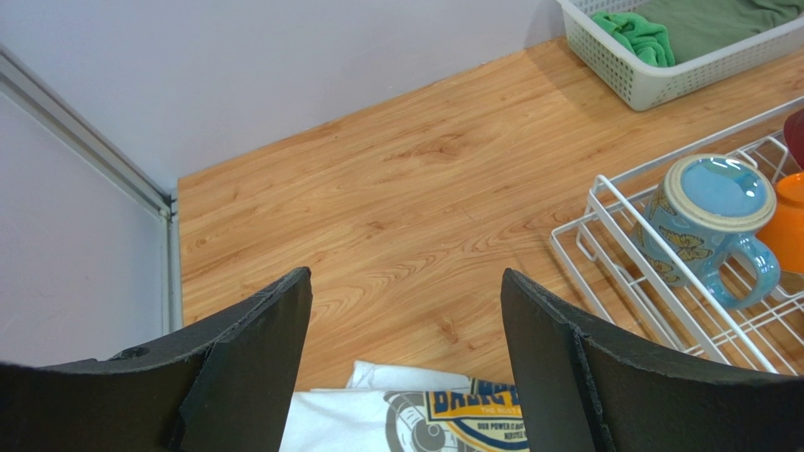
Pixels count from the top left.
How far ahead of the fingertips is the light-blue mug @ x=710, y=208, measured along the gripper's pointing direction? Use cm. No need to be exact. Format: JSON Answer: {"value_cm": 15}
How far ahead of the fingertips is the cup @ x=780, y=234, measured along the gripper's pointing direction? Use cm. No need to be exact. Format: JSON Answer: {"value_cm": 15}
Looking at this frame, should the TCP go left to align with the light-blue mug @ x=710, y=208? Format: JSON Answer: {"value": false}
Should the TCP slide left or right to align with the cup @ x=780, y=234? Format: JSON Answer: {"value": "right"}
